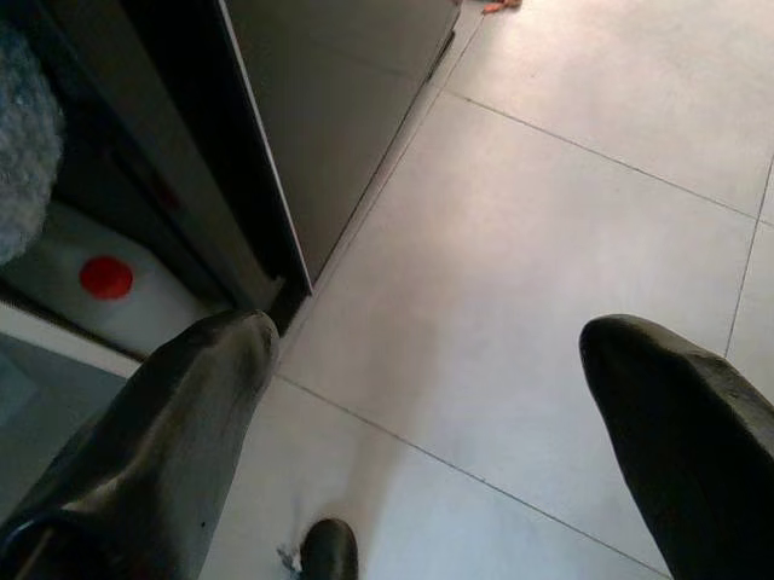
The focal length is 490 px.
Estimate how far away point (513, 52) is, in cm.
91.2
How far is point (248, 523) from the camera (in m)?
0.620
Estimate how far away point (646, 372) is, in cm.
8.1
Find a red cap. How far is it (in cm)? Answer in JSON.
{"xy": [105, 277], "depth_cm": 46.8}
